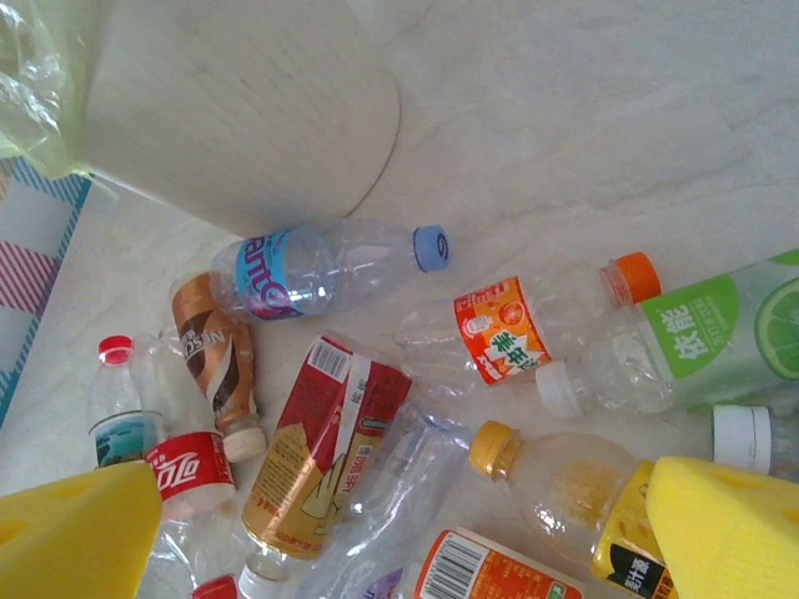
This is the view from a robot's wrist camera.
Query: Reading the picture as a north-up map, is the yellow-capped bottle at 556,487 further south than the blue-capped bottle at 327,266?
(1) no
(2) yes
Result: 2
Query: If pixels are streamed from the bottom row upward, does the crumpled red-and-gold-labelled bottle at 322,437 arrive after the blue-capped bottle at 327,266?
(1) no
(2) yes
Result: 1
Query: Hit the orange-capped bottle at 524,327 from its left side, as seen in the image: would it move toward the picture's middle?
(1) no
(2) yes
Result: 1
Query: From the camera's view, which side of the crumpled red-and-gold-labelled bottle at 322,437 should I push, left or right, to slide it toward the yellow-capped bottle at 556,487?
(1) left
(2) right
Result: 1
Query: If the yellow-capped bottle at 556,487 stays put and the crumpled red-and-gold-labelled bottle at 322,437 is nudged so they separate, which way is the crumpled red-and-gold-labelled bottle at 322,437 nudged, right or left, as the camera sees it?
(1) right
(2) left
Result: 2
